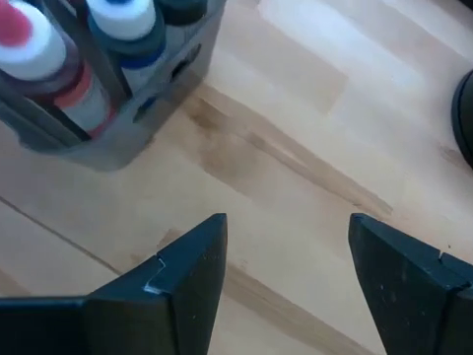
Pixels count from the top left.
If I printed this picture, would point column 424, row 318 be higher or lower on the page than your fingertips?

Lower.

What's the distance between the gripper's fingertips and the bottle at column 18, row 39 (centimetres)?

13.1 cm.

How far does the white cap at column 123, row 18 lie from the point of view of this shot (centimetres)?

14.0 cm.

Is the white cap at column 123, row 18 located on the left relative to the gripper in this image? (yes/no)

Yes.

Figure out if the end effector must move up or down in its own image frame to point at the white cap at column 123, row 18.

Up.

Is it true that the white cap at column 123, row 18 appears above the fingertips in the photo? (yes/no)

Yes.

